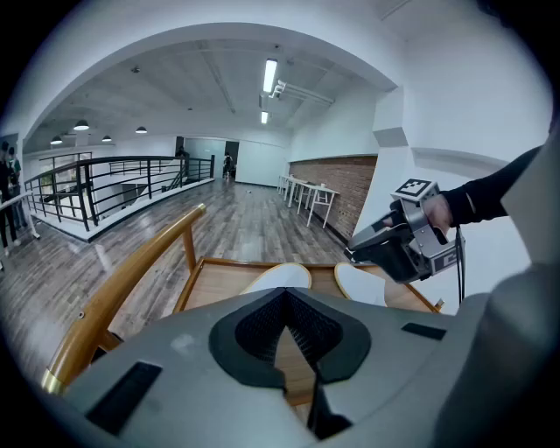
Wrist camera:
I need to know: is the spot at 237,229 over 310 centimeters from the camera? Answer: No
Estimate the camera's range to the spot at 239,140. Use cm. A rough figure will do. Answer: About 477 centimeters from the camera.
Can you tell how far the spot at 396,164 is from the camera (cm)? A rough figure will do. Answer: 106 centimeters.
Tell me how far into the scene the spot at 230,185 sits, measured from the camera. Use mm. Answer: About 5196 millimeters from the camera.
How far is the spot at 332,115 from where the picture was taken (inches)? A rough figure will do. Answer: 94 inches from the camera.
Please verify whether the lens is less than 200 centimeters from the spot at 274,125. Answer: No
